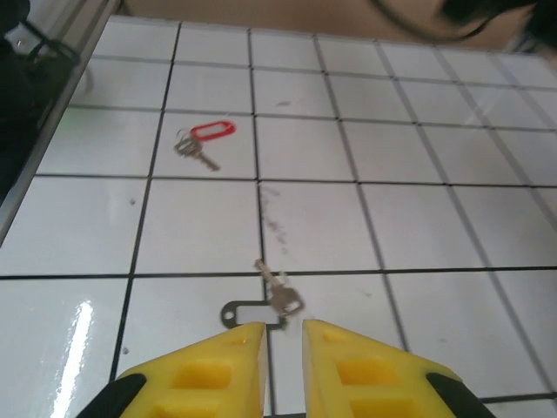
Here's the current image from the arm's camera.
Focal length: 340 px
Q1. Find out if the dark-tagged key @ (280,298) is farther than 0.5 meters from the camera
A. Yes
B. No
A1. B

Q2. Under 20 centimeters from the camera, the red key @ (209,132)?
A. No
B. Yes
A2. A

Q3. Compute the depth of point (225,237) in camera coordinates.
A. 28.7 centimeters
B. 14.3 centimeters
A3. A

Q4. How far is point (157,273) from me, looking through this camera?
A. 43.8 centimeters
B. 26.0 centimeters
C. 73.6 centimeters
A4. B

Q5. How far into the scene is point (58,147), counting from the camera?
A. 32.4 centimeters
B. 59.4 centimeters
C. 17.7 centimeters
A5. A

